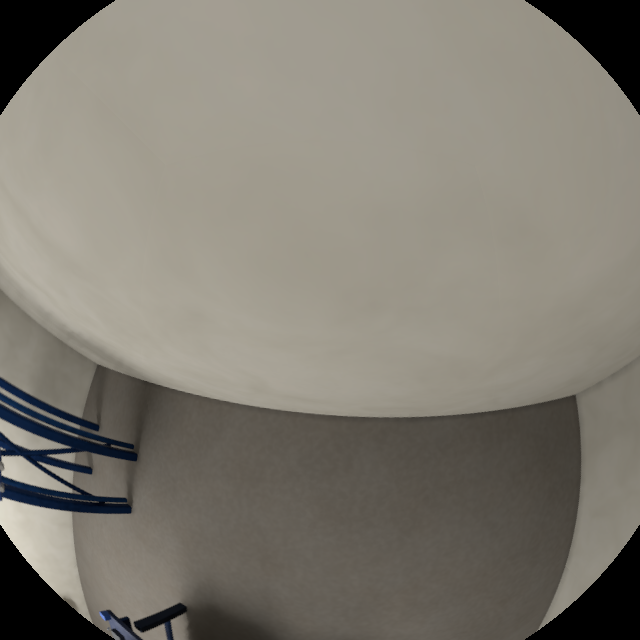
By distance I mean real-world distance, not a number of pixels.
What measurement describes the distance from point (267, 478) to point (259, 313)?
137.8 centimetres

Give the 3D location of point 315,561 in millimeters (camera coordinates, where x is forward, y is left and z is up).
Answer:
(869, 29, -1533)

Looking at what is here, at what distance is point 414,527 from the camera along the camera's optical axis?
2.957ft

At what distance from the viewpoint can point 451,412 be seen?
1.157 m

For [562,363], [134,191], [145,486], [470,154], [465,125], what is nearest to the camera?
[465,125]

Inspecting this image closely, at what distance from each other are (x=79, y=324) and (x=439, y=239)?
4.827ft

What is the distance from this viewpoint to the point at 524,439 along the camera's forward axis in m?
0.983

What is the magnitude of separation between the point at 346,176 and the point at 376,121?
6.1 centimetres

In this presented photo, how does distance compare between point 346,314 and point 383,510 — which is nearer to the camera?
point 346,314

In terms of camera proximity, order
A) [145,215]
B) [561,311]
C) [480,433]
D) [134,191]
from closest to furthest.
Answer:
[134,191], [145,215], [561,311], [480,433]

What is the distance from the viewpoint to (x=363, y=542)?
0.910 m

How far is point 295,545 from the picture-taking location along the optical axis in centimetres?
95.3

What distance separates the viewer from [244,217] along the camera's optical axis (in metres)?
0.232

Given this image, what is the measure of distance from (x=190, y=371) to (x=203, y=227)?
2.939 feet

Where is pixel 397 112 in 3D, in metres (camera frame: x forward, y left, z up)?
(0.120, -0.061, 0.164)

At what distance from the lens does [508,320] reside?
32.8cm

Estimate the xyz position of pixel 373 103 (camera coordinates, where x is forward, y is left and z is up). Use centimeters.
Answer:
(11.8, -4.2, 16.8)

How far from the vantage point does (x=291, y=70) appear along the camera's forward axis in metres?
0.097

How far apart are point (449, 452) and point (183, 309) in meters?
1.567

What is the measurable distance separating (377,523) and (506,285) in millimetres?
1475

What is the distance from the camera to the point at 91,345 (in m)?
1.085

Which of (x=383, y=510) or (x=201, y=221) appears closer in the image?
(x=201, y=221)

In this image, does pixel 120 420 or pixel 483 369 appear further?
pixel 120 420
